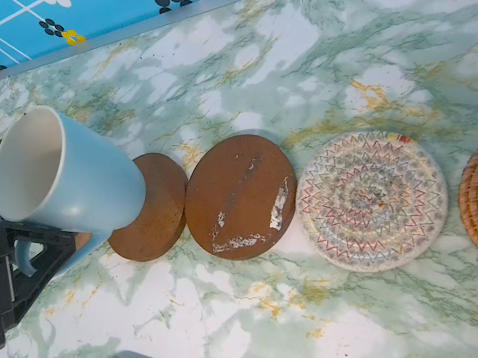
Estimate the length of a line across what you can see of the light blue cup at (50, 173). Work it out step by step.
Physical size ≈ 11.2 cm
Opposite edges: (8, 132), (111, 232)
Size in pixels = √((111 - 8)² + (232 - 132)²) = 144 px
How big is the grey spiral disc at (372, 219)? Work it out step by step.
Physical size ≈ 10.2 cm
Opposite edges: (372, 132), (372, 271)
Size in pixels = 271 - 132 = 139 px
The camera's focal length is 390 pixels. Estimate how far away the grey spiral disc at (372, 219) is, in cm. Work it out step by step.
Depth = focal length · physical size / size in pixels = 390 · 10.2 / 139 = 28.6 cm
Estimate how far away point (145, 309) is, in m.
0.380
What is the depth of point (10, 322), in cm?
24.3
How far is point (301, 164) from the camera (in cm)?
33.6
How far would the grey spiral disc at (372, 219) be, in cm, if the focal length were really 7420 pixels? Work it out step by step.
Depth = focal length · physical size / size in pixels = 7420 · 10.2 / 139 = 544.5 cm
